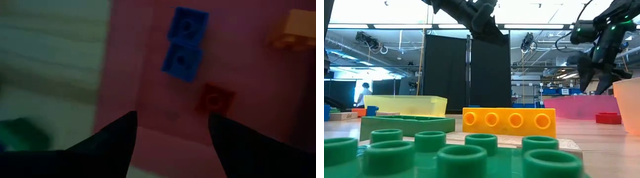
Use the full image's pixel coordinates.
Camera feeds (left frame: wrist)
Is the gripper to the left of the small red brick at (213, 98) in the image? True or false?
True

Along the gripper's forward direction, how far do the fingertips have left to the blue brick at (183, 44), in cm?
6.6 cm

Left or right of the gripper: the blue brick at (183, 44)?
Right

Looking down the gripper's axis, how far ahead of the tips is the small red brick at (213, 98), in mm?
49 mm

